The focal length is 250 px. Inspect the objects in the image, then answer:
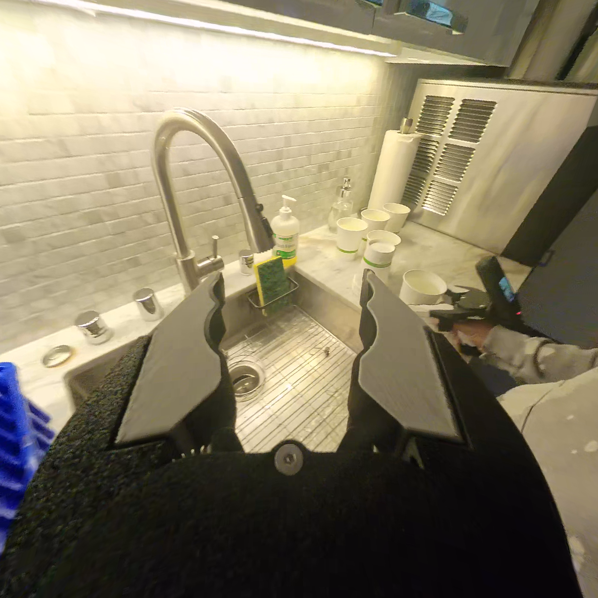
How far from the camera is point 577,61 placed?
0.64 meters

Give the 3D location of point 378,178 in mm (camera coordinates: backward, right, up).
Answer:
(-907, 289, 434)

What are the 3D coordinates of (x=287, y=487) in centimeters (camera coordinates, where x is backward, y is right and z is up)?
(-4.8, -0.2, -3.6)

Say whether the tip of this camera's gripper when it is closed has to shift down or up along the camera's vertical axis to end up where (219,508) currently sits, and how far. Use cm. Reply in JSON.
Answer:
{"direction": "down", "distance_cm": 5.2}

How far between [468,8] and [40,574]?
2.108ft

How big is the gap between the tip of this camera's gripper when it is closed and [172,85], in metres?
0.52

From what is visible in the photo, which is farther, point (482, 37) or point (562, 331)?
point (562, 331)

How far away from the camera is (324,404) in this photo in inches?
24.38

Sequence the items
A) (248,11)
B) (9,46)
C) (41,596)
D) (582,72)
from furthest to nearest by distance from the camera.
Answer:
(582,72) → (9,46) → (248,11) → (41,596)

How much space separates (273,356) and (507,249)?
840mm

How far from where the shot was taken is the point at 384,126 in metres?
0.90

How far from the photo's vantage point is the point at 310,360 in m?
0.71

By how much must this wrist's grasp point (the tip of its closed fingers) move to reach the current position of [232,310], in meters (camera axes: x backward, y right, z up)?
(-0.528, -0.181, -0.045)

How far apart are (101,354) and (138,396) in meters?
0.55

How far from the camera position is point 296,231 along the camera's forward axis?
0.69 metres

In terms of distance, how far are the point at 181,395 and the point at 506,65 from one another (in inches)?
35.60

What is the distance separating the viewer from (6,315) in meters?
0.45

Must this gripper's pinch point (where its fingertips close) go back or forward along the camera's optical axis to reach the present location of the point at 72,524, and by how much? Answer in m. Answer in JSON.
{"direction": "back", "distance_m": 0.107}

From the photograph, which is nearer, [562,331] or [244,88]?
[244,88]

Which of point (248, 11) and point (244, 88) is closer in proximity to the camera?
point (248, 11)

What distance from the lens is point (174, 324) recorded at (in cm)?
9.4

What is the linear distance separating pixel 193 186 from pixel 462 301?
613 mm

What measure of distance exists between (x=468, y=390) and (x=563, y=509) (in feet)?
0.66

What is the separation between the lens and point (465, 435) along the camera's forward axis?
0.197ft

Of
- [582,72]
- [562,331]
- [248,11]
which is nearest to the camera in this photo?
[248,11]

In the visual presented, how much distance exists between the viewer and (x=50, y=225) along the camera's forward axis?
43.3cm

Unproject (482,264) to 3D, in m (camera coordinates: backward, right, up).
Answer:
(-0.429, 0.314, 0.059)
